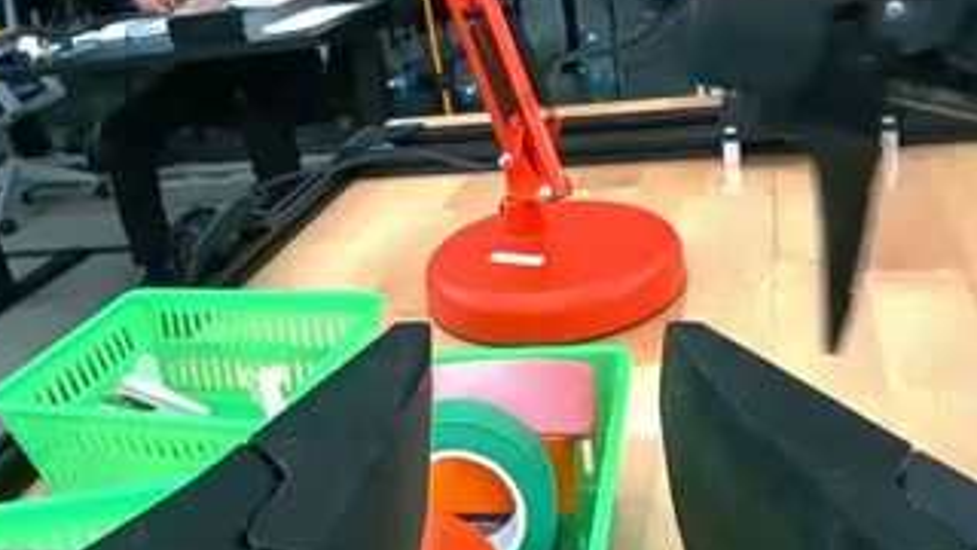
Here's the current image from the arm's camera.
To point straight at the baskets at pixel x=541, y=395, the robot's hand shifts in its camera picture down.
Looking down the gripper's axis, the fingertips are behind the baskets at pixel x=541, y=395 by two hundred eighteen millimetres.
